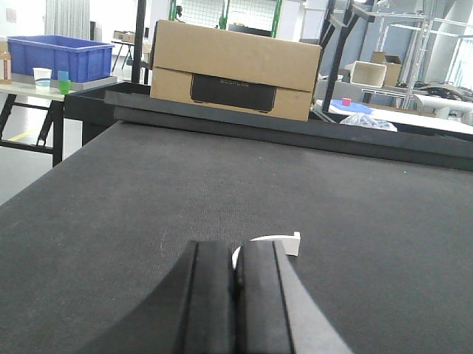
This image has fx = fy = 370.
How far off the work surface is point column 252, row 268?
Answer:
204 mm.
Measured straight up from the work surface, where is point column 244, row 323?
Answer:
203 mm.
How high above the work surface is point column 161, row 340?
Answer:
203 mm.
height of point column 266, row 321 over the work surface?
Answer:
204 mm.
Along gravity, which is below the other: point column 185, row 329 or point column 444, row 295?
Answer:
Point column 444, row 295.
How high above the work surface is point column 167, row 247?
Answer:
0 mm.
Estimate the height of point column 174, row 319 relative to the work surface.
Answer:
202 mm.
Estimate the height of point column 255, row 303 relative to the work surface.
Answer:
203 mm.
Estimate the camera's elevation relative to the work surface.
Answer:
258 mm.
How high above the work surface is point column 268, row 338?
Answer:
204 mm.
